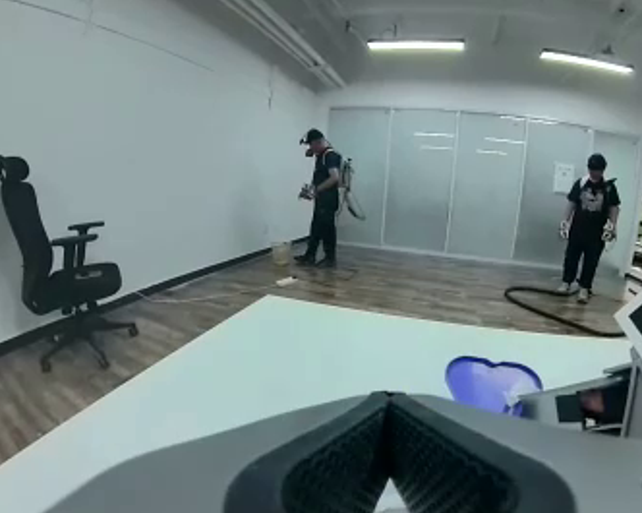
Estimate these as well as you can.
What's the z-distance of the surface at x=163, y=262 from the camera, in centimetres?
256.9
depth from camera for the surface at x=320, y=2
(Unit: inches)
125.4
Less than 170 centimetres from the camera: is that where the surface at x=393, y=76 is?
No.
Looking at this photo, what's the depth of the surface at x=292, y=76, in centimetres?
392.3
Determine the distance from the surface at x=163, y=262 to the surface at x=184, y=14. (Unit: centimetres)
225.9
